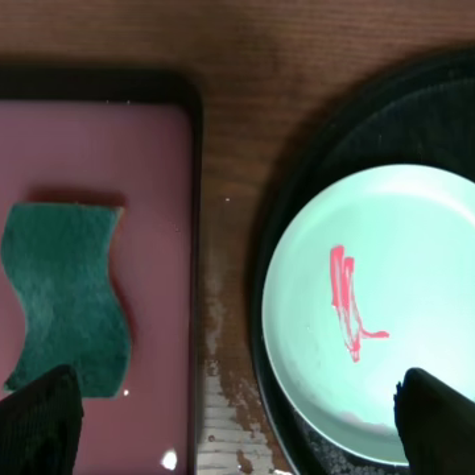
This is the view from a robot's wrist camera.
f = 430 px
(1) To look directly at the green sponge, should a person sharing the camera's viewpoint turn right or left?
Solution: left
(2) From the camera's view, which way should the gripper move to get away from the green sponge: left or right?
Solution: right
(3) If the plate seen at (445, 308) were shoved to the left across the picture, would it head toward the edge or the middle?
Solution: the middle
